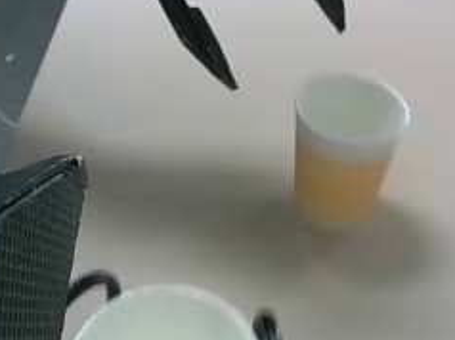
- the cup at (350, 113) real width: 59 mm.
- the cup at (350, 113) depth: 469 mm.
